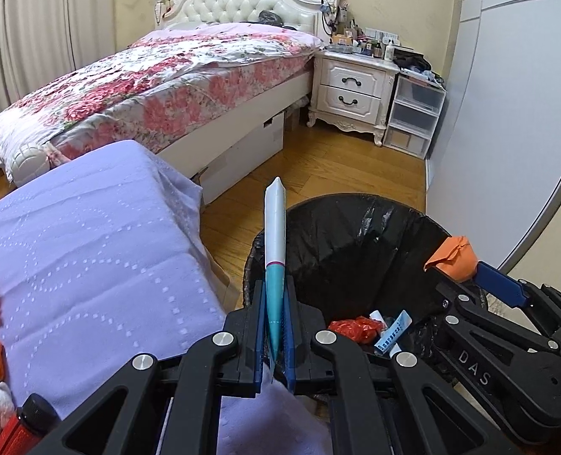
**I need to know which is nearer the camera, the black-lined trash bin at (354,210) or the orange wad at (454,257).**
Closer: the orange wad

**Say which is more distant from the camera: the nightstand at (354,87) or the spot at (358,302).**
That would be the nightstand at (354,87).

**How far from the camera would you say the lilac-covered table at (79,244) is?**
I'd say 16.1 centimetres.

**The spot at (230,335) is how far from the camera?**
It's about 7.7 centimetres away.

